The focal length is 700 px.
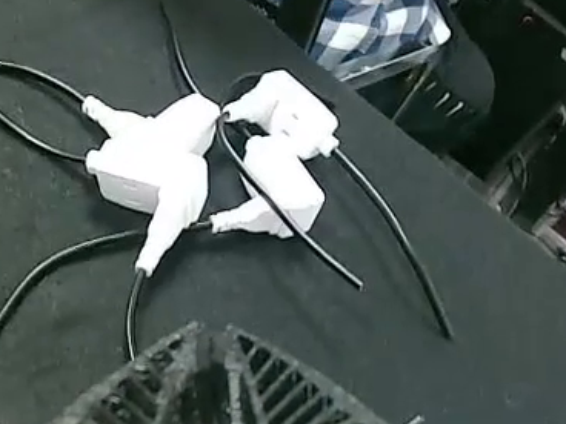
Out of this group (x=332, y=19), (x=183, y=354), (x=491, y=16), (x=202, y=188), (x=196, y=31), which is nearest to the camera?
(x=183, y=354)

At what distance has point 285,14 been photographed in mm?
611

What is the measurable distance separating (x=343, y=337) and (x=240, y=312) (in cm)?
5.4

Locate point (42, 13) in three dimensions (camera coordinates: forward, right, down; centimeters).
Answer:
(39.1, -13.3, -11.0)

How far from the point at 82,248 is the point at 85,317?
0.107 feet

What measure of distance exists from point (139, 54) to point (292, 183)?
0.418ft

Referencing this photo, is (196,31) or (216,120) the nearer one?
(216,120)

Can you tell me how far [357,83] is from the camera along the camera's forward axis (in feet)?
2.643

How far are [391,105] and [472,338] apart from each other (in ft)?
1.924

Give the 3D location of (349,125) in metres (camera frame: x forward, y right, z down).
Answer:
(0.442, 0.042, -0.054)

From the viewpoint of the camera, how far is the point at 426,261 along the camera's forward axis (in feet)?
1.291

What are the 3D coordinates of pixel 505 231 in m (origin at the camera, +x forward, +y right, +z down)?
(0.441, 0.139, 0.012)

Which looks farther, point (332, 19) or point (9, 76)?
point (332, 19)

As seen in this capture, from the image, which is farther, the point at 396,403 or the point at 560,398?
the point at 560,398

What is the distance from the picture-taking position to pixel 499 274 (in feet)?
1.358

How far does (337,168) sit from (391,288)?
0.268 ft

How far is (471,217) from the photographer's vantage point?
435 mm

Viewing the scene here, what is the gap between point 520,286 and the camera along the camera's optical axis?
415 millimetres

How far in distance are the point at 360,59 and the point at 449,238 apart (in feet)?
1.337

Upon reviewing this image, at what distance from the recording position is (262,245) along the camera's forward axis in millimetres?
352

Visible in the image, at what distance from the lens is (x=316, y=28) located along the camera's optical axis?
0.610 m

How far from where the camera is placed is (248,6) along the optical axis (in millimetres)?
477

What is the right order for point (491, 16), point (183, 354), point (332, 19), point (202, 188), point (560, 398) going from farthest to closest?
point (491, 16) > point (332, 19) > point (560, 398) > point (202, 188) > point (183, 354)
